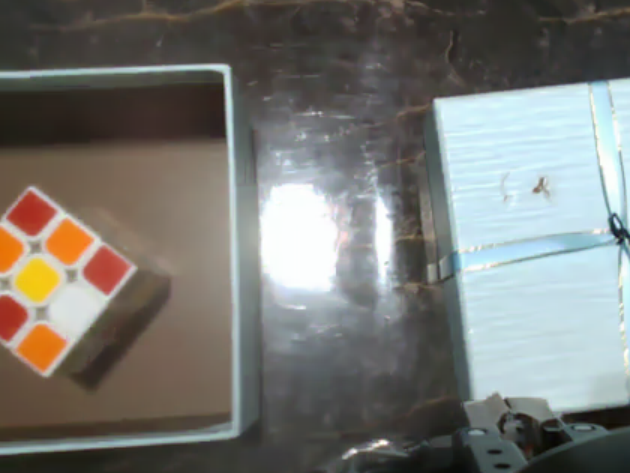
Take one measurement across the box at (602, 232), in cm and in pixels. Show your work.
Physical size ≈ 14.5 cm
Endpoints: (586, 84), (621, 405)
Size in pixels = sqrt((621 - 586)^2 + (405 - 84)^2) = 323 px
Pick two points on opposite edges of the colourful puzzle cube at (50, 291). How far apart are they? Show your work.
Physical size ≈ 5.6 cm
Endpoints: (6, 347), (97, 233)
Size in pixels = sqrt((97 - 6)^2 + (347 - 233)^2) = 146 px
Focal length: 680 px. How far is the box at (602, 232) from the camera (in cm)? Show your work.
Depth = focal length * physical size / size in pixels = 680 * 14.5 / 323 = 30.5 cm
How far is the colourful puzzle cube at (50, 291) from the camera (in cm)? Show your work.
Depth = focal length * physical size / size in pixels = 680 * 5.6 / 146 = 26.1 cm
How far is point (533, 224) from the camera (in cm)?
30.5
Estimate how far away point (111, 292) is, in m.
0.275
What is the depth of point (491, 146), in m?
0.308
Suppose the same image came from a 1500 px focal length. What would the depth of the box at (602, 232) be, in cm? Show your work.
Depth = focal length * physical size / size in pixels = 1500 * 14.5 / 323 = 67.3 cm
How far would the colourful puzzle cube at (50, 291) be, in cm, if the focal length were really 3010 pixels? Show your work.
Depth = focal length * physical size / size in pixels = 3010 * 5.6 / 146 = 115.5 cm
